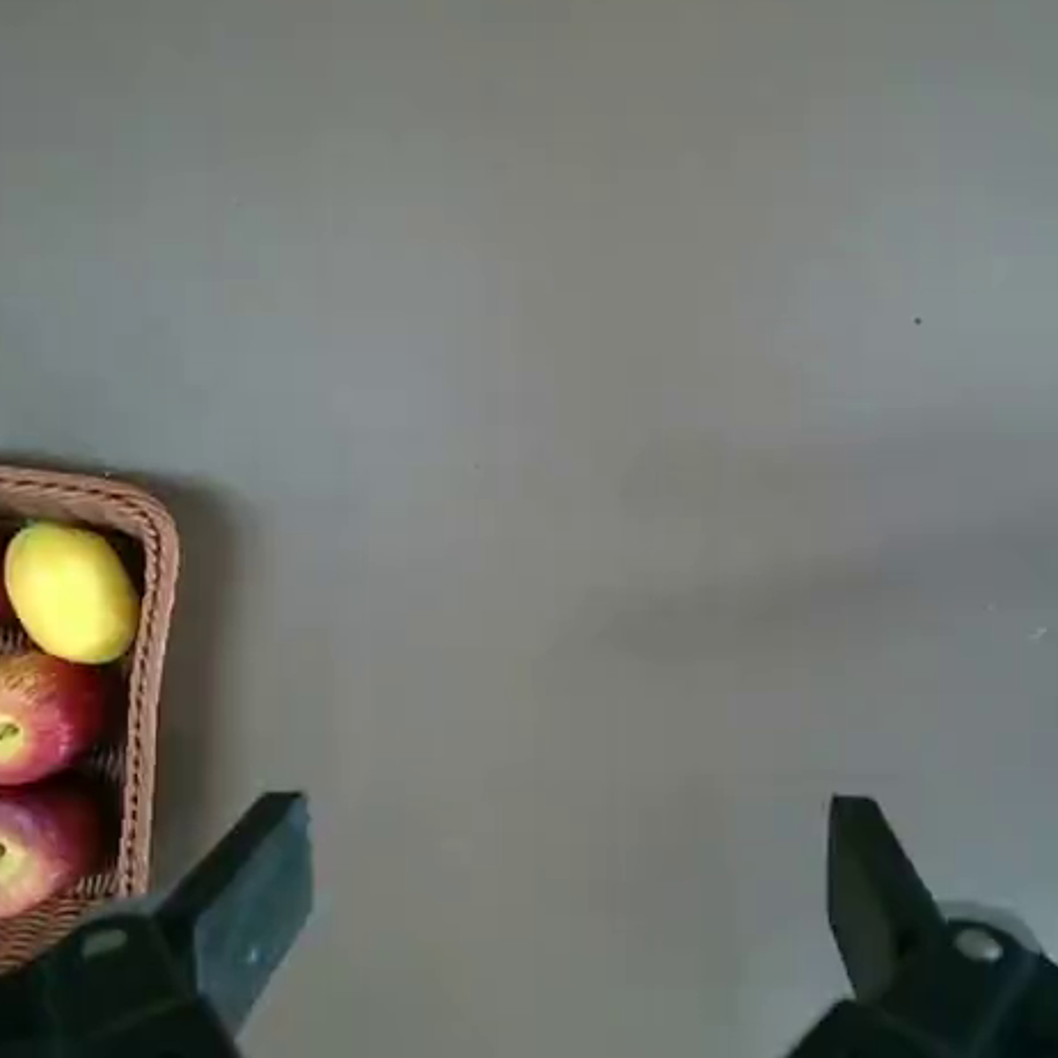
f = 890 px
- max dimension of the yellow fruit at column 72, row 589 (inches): 3.3
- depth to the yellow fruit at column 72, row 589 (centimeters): 48.8
